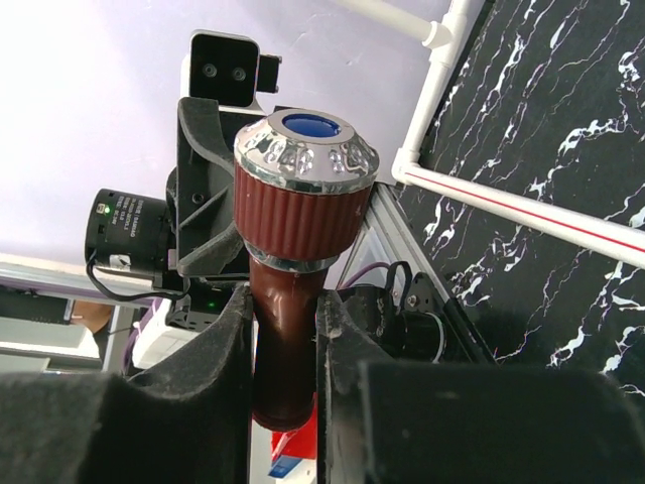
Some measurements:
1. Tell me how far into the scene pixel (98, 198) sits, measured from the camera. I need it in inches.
Pixel (98, 198) sits about 11.6 inches away.
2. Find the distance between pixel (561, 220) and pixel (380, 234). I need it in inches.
About 14.6 inches apart.
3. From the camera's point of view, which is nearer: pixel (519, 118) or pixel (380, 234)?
Should be pixel (519, 118).
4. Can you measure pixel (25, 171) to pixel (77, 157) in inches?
approx 3.2 inches
